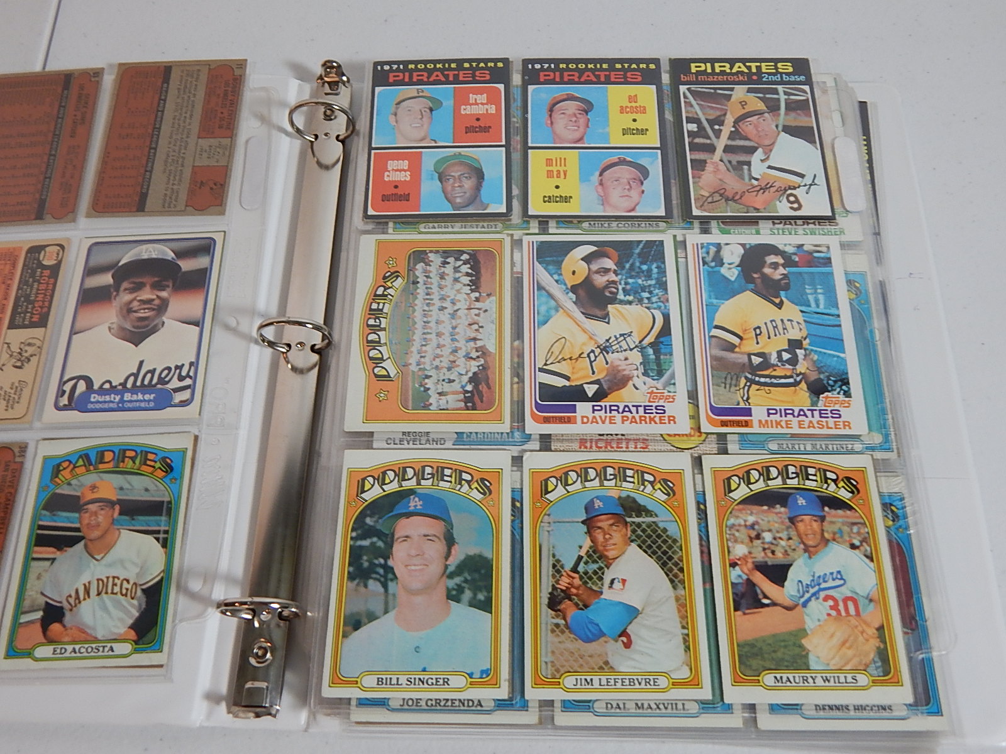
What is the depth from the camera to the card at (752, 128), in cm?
40.3
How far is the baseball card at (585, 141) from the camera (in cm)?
40.4
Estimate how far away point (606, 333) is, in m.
0.364
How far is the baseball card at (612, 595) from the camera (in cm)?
32.6
